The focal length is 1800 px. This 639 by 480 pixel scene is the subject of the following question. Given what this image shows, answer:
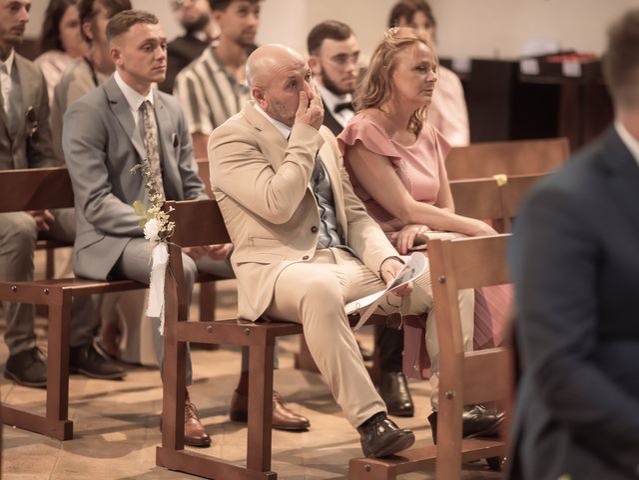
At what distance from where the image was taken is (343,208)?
636cm

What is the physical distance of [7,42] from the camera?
7.83m

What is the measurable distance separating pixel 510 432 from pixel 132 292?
16.9 ft

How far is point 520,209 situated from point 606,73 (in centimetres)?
27

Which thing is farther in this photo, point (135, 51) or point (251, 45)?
point (251, 45)

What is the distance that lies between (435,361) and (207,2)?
5.49m

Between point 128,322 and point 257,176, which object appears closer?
point 257,176

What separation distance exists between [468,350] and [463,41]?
33.1 ft

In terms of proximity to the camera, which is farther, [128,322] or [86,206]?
[128,322]

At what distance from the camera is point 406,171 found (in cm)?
662

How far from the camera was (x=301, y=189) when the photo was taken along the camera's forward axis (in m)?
5.82

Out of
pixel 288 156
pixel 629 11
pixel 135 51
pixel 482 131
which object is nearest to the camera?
pixel 629 11

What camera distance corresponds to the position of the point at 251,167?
5920 mm

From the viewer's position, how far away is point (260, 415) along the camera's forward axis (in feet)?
18.3

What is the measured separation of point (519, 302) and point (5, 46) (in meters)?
5.35

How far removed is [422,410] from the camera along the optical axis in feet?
23.7

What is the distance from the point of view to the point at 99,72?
317 inches

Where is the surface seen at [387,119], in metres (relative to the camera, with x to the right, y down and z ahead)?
(0.25, -0.45, 6.68)

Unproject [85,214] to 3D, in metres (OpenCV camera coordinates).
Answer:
(-0.88, -0.10, 6.72)

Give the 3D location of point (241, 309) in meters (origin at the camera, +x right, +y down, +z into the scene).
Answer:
(-0.26, 0.23, 5.87)

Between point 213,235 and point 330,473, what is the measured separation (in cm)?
90

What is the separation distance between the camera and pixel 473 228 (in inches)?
253

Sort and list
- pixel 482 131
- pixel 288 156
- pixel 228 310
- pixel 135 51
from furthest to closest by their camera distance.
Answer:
pixel 482 131 > pixel 228 310 > pixel 135 51 > pixel 288 156
